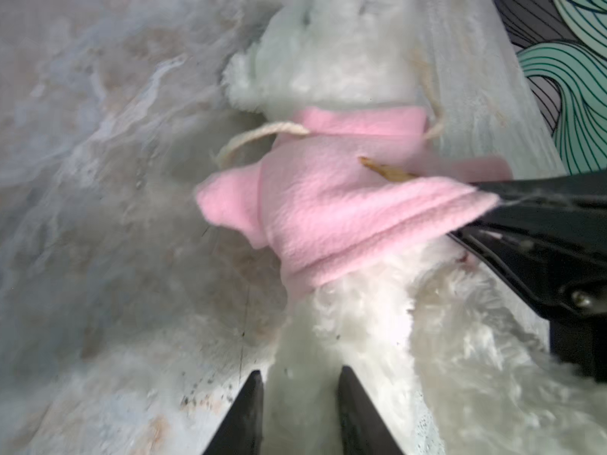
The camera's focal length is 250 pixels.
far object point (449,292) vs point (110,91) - Point (110,91).
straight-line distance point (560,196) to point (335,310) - 3 inches.
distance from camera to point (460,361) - 4 inches.
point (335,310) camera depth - 4 inches.
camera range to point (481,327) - 4 inches.
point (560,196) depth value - 4 inches.
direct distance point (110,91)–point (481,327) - 10 inches.
